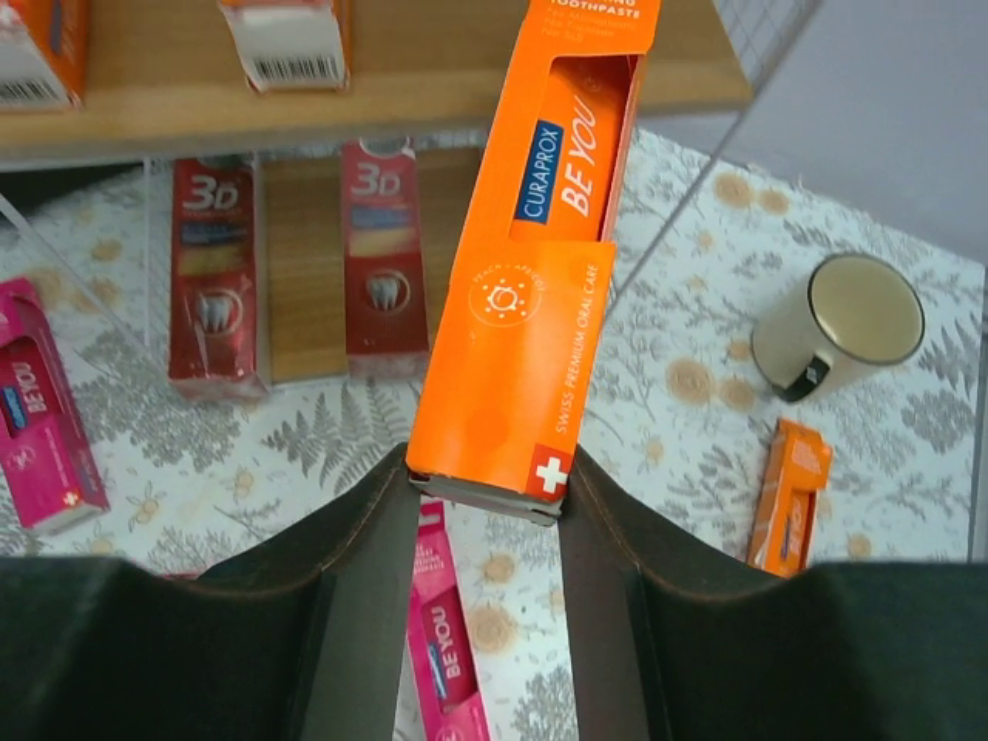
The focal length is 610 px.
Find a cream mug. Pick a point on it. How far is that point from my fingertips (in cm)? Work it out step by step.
Where the fingertips would meet: at (488, 455), depth ≈ 14.9 cm
Cream mug: at (849, 323), depth ≈ 42.8 cm
Forward = object depth - fingertip depth = 42.8 - 14.9 = 27.9 cm
Right of the fingertips ≈ 25.4 cm
Down from the fingertips ≈ -5.8 cm
Straight-line distance = √(forward² + right² + down²) = √(27.9² + 25.4² + (-5.8)²) = 38.2 cm
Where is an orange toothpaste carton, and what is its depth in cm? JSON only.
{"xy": [496, 431], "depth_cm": 12.4}
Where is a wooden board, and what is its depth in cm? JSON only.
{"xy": [170, 93], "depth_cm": 21.4}
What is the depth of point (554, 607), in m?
0.41
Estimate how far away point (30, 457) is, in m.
0.36
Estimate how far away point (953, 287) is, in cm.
55.5
